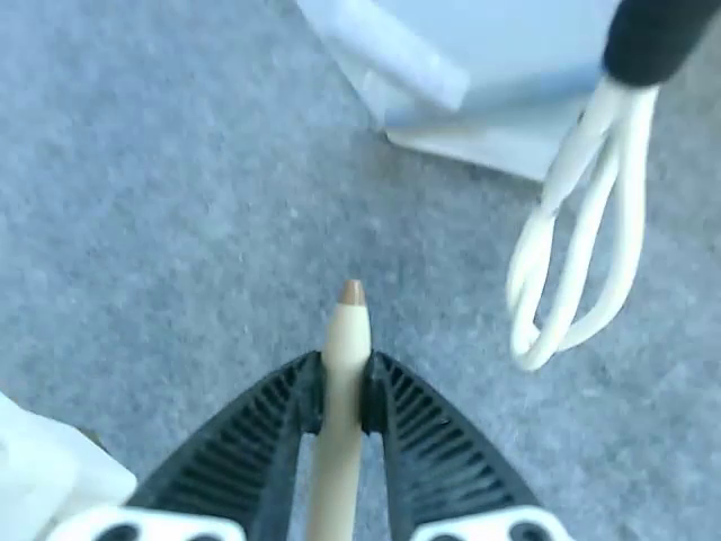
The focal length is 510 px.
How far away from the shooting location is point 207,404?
0.23 metres

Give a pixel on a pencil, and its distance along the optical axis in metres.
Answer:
(348, 333), 0.129 metres

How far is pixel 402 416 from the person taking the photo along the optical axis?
0.10 m

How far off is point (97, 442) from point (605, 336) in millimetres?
232

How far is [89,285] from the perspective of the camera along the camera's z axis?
0.852ft

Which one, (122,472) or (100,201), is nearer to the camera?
(122,472)

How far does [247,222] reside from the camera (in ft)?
0.89

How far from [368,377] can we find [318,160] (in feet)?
0.62

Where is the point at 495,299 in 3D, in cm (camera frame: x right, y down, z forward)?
(5.8, 1.4, 24.4)

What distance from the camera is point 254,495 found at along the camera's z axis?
3.26 inches

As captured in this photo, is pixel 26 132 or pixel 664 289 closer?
pixel 664 289

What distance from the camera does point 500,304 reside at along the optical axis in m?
0.24

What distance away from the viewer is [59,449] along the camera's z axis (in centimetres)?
18.7

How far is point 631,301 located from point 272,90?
233 millimetres

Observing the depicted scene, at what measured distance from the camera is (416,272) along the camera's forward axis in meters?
0.25

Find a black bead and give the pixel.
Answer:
[660, 40]

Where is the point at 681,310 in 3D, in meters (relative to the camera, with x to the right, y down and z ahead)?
(0.142, 0.018, 0.236)

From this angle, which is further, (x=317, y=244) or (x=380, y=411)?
(x=317, y=244)

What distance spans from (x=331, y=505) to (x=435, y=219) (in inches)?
6.60
